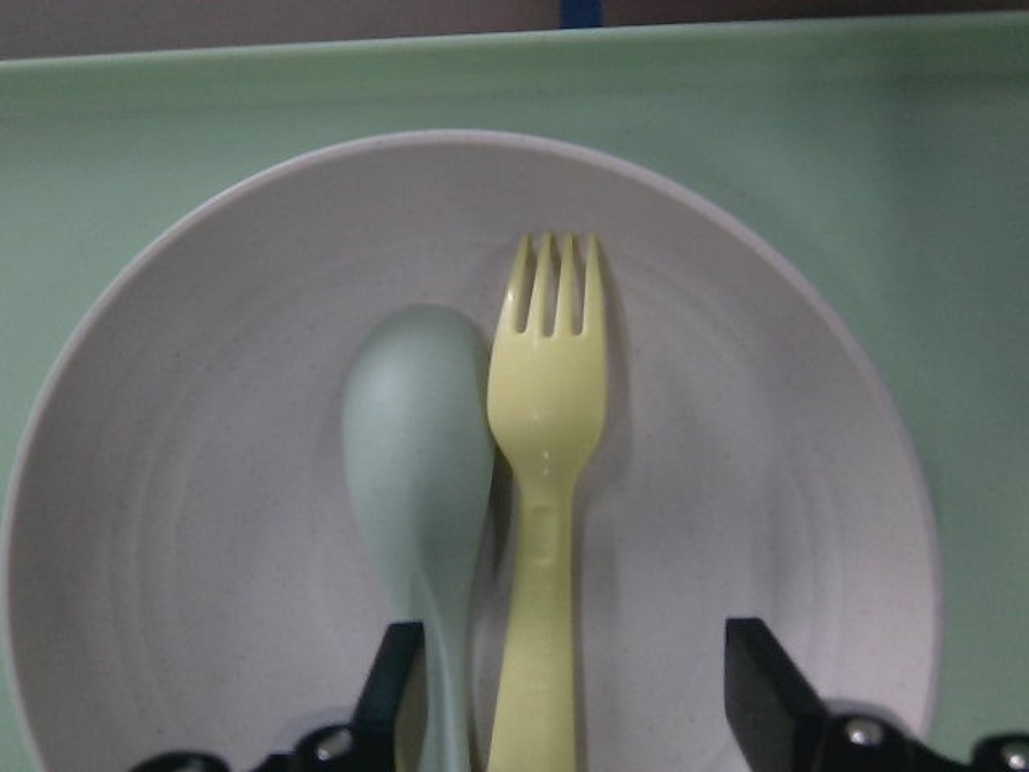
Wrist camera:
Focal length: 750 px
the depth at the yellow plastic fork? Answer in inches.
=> ~6.3 in.
